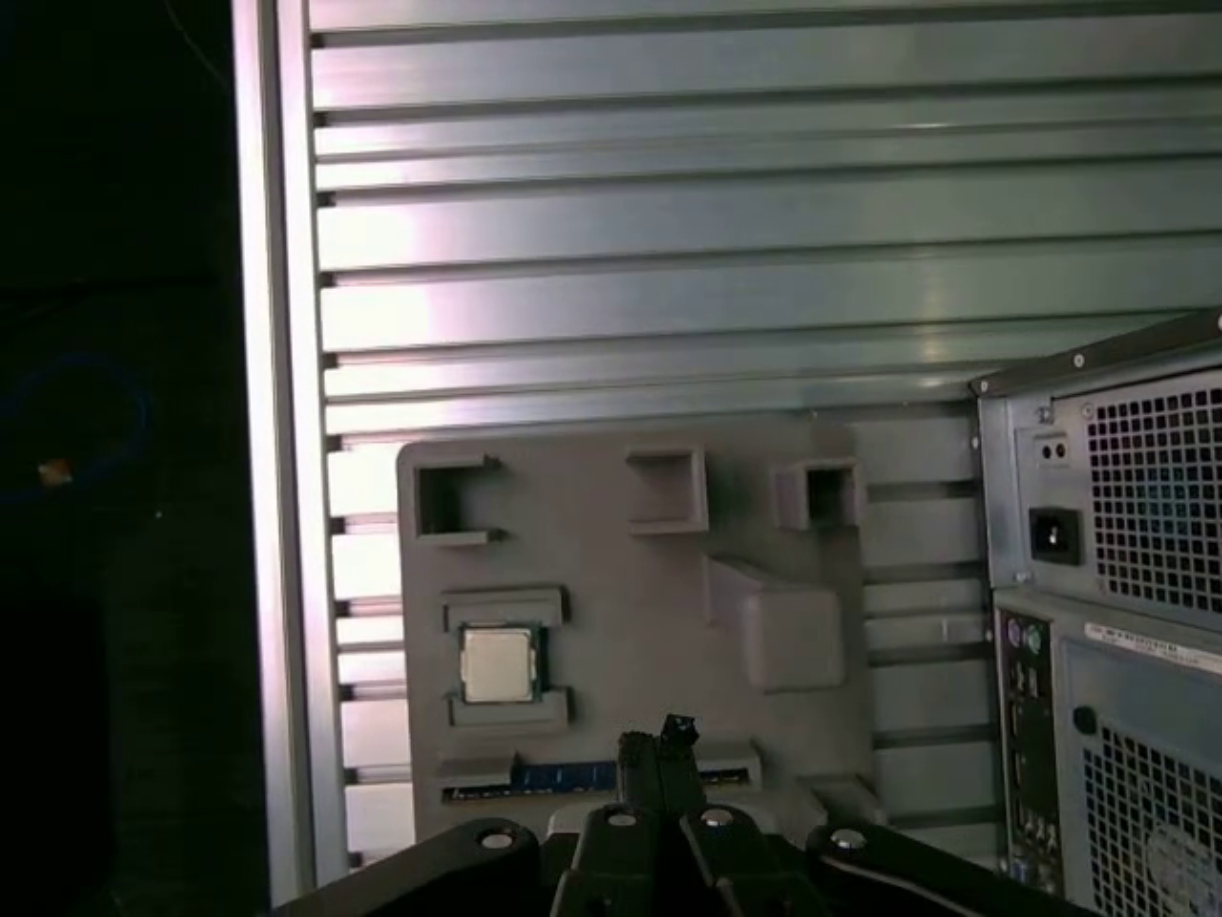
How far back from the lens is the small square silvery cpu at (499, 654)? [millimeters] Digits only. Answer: 344
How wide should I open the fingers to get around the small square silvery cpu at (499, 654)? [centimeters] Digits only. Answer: 3.4
